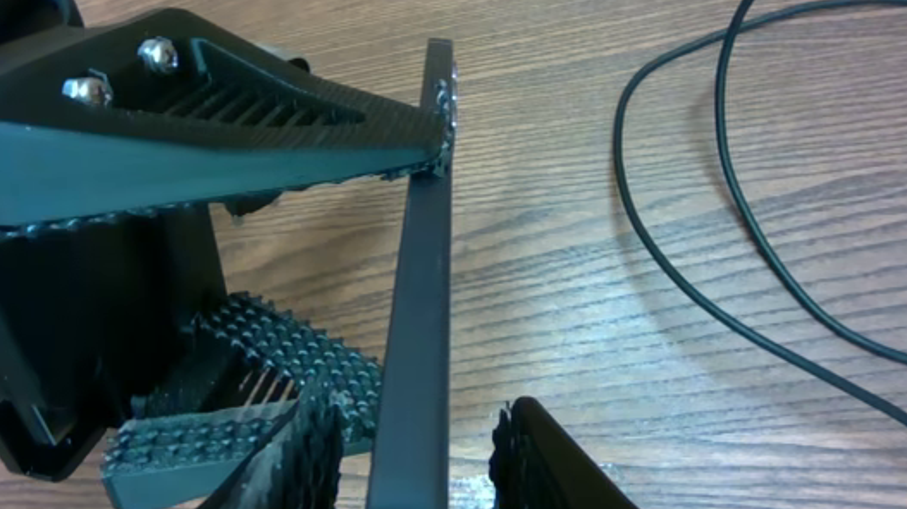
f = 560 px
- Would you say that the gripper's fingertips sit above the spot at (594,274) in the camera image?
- no
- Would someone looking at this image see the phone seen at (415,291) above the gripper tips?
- yes
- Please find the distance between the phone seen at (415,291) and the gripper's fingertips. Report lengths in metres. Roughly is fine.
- 0.03 m
